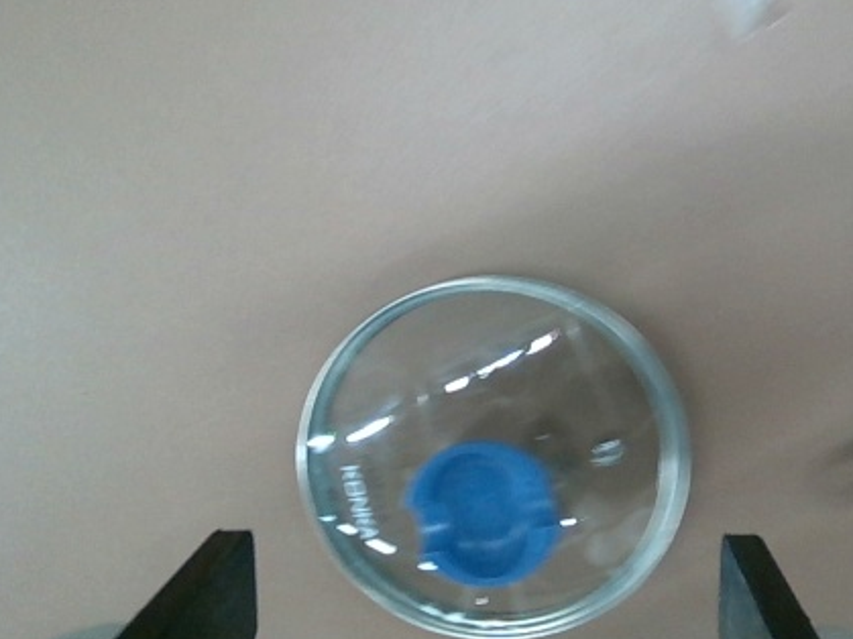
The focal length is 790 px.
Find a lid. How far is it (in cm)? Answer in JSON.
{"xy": [491, 446], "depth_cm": 30.2}
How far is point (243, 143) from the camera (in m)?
0.34
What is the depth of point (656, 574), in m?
0.36
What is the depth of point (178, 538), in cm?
36.6
